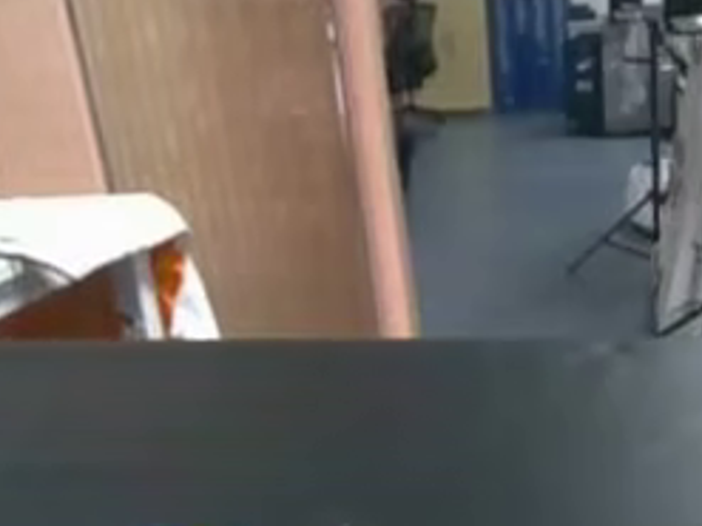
**Estimate the true distance between the point at [98, 442] and the point at [154, 382]. Give it in feet.**
0.3

**Can you measure the point at [407, 66] to the point at [419, 373] (feet)?**
19.1

**Give me the direct distance from the point at [407, 21] to the point at [342, 248]. Give it in feet.**
14.4

**Work out which of the point at [407, 21] and the point at [98, 442] is closer to the camera.**
point at [98, 442]

